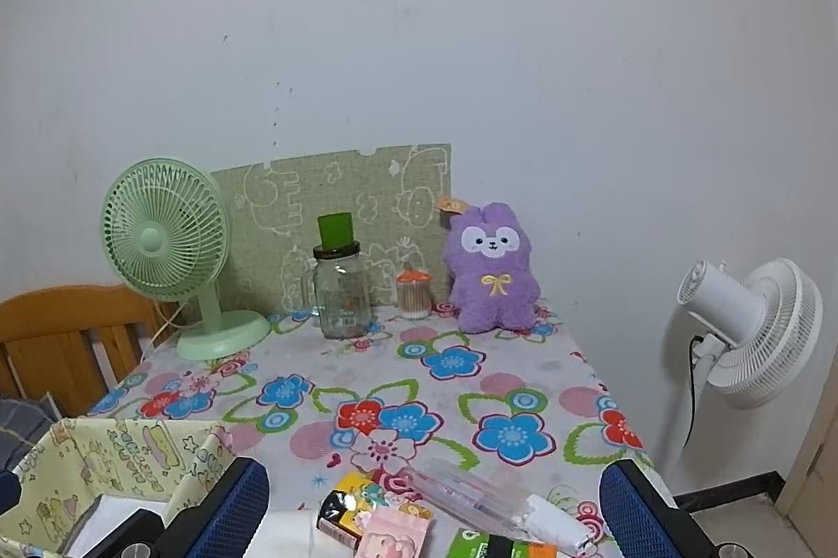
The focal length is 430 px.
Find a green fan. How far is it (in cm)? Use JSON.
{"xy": [165, 228], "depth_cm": 49.0}
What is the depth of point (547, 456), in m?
0.386
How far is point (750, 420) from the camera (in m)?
0.947
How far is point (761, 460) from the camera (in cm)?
102.0
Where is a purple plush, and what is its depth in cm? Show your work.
Position in the image: (497, 291)
Endpoints: (452, 274), (529, 263)
Apparent span = √((529 − 452)² + (274 − 263)²) = 78 px
Real span ≈ 12.0 cm
Distance from the camera = focal length × real span ÷ apparent span = 430 × 12.0 ÷ 78 = 66.2 cm
